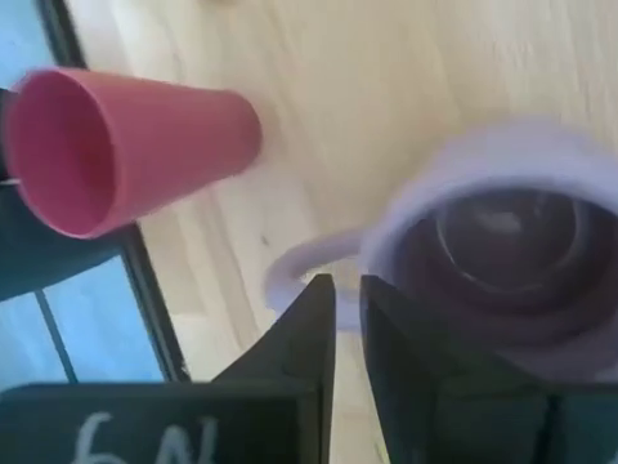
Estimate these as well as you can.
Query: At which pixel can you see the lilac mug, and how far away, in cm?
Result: [513, 251], 20 centimetres
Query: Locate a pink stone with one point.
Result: I can't find the pink stone in this picture.
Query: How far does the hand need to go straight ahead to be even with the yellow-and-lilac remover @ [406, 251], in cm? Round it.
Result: I can't see the yellow-and-lilac remover here.
